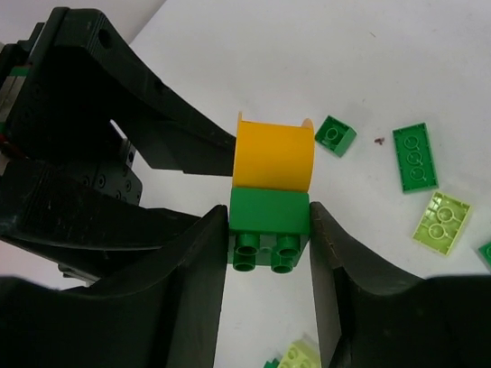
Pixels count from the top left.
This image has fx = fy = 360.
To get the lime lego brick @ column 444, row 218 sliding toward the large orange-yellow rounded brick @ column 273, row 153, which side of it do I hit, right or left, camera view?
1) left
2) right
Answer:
2
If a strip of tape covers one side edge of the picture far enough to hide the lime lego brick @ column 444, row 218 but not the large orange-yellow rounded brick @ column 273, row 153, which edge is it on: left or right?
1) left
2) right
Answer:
2
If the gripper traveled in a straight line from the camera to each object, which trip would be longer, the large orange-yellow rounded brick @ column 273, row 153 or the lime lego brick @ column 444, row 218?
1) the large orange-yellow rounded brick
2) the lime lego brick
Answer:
2
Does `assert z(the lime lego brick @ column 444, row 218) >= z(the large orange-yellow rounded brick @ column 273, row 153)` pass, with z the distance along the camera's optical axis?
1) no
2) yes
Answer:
2
